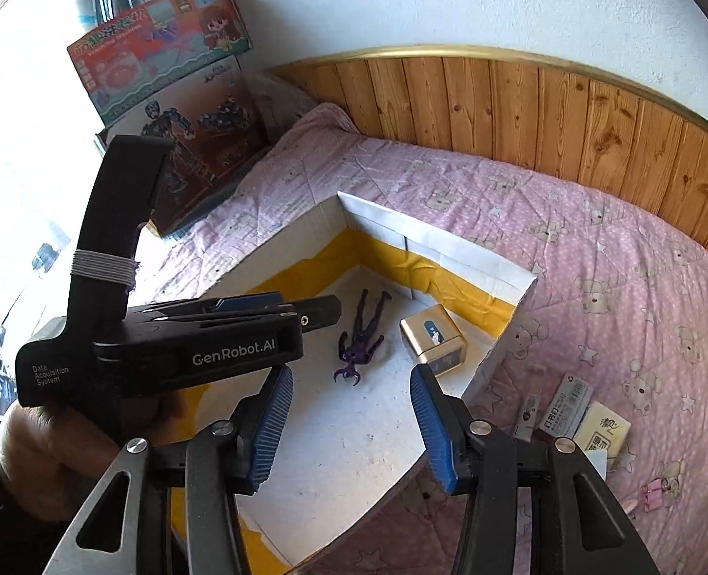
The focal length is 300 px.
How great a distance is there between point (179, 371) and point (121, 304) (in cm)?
3.3

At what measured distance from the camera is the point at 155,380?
7.8 cm

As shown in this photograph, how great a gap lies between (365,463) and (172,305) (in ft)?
0.69

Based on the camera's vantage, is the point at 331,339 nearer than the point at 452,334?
No

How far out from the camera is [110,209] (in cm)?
7.6

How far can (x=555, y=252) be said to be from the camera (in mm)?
342

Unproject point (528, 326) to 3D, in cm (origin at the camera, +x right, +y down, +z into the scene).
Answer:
(19.3, 4.3, 29.0)

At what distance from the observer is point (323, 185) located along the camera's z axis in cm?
57.5

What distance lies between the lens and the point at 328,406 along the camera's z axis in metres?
0.29

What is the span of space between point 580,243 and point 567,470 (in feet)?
1.34

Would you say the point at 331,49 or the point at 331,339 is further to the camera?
the point at 331,49

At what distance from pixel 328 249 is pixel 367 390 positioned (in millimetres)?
162

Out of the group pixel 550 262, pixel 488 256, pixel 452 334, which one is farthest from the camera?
pixel 550 262

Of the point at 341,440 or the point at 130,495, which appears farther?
the point at 341,440

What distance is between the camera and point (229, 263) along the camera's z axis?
0.48 m

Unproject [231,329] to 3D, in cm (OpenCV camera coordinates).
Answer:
(-4.2, 1.5, 9.8)

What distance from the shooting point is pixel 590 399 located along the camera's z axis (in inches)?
8.01

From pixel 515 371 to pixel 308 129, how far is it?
695mm

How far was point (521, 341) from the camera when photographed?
0.925 ft

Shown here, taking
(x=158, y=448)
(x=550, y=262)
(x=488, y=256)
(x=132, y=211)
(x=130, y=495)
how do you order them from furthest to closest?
(x=550, y=262) > (x=488, y=256) > (x=132, y=211) > (x=158, y=448) > (x=130, y=495)

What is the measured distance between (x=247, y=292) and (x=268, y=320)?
0.20 meters

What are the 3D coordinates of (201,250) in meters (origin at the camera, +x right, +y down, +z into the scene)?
(-0.300, -0.075, 0.533)

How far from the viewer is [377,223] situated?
0.29 m
